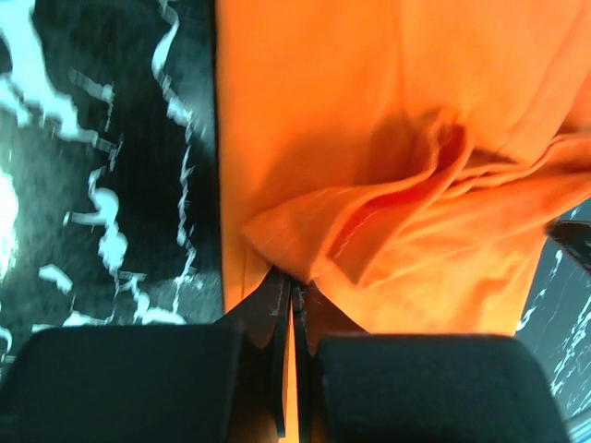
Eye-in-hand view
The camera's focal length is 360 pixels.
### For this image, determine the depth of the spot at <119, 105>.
106 mm

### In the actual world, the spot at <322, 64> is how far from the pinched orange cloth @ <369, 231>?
62 mm

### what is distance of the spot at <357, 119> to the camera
137 mm

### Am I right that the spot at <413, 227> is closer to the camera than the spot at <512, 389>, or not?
no

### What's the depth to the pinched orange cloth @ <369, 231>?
138 mm

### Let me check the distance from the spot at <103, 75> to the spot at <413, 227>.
122 mm

